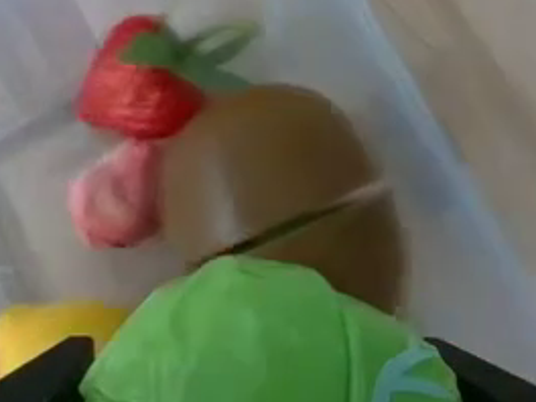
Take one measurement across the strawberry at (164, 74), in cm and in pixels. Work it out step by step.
Real size ≈ 2.8 cm
Edge pixels: (159, 139), (169, 28)
Apparent size = √((169 − 159)² + (139 − 28)²) = 111 px
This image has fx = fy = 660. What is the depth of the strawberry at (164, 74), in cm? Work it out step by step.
Depth = focal length × real size ÷ apparent size = 660 × 2.8 ÷ 111 = 16.6 cm
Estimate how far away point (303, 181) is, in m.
0.131
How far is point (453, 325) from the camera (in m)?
0.176
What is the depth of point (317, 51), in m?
0.183
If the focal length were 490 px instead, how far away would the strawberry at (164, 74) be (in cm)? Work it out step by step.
Depth = focal length × real size ÷ apparent size = 490 × 2.8 ÷ 111 = 12.4 cm
